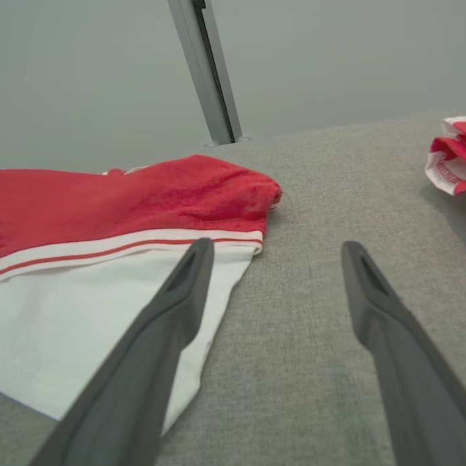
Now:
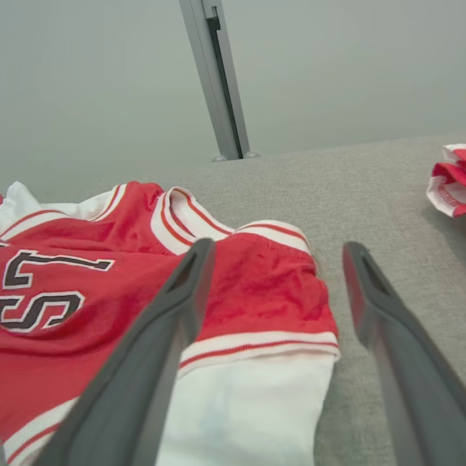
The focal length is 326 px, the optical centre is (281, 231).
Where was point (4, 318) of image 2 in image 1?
moved
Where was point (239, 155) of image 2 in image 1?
[231, 140]
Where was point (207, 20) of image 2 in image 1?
[192, 1]
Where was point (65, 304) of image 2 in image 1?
moved
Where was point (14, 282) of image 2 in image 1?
moved
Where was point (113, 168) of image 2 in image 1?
[102, 159]
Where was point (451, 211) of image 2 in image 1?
[451, 189]
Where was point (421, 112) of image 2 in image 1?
[418, 89]
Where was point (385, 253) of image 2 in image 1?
[382, 236]
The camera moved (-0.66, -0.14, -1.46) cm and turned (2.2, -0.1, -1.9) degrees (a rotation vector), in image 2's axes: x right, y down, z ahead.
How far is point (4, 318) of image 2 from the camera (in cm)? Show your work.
Same point in image 1: it moved, so can't triangulate
Estimated depth ≈ 18.2 cm
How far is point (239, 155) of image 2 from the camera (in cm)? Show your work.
Same point in image 1: (231, 140)
Lens distortion: small
With the camera's turn undone = (231, 140) rotated by (-2.2, 0.1, 1.9) degrees = (235, 152)
Shift in x = 235 - 239 = -4 px, too small to triangulate
Estimated depth ≈ 69.0 cm
